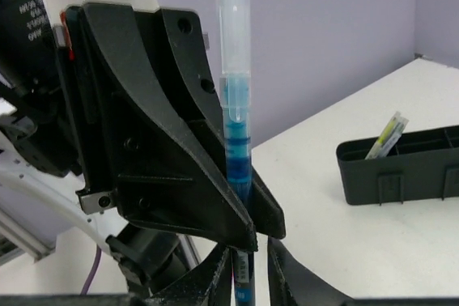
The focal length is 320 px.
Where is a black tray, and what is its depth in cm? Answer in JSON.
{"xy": [444, 163], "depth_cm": 44.2}
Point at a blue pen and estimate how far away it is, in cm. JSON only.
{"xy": [227, 11], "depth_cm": 9.8}
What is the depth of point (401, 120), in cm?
45.3
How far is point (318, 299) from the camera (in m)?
0.080
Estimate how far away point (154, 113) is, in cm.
12.5
